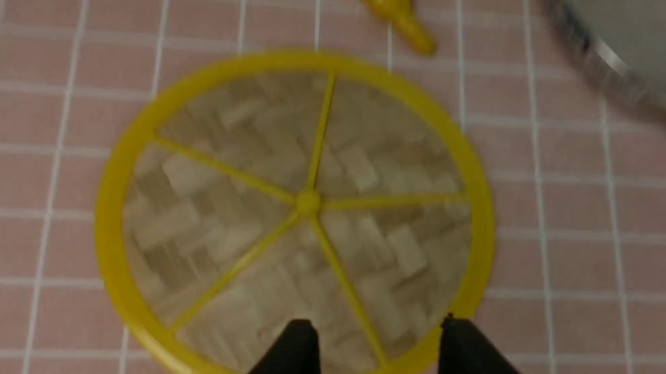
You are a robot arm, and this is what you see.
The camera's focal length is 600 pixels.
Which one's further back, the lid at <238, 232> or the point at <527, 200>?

The point at <527, 200> is further.

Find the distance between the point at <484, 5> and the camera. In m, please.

It's 0.395 m away.

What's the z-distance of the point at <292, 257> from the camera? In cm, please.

It's roughly 30.5 cm from the lens.

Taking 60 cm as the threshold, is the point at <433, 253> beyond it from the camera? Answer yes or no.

no

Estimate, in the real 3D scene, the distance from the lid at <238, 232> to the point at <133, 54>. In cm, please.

They're about 12.7 cm apart.

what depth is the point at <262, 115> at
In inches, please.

13.2 in.

